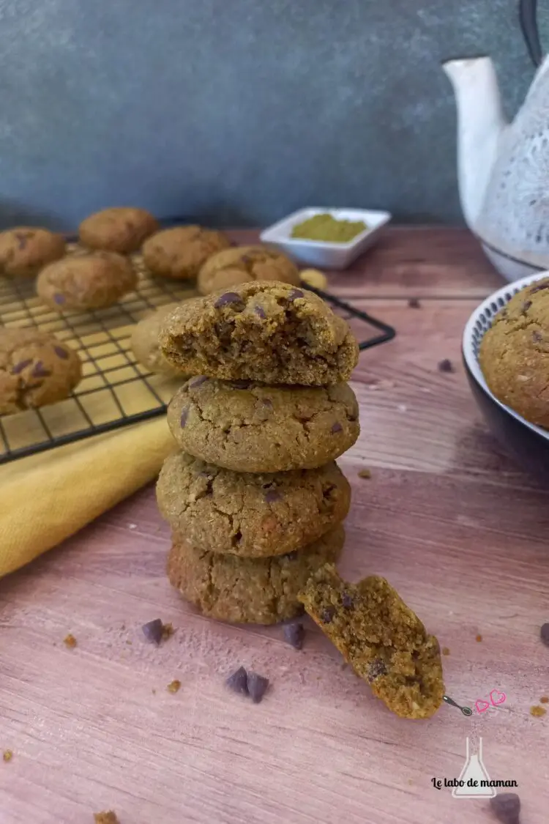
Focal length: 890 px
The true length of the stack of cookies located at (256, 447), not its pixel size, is 0.114 m.
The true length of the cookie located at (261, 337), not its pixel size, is 0.062 m.
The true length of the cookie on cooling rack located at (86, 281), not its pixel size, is 0.057 m.
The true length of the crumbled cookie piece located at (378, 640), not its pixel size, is 0.061 m.
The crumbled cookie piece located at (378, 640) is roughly 0.027 m across.
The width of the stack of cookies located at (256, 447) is 0.056 m.
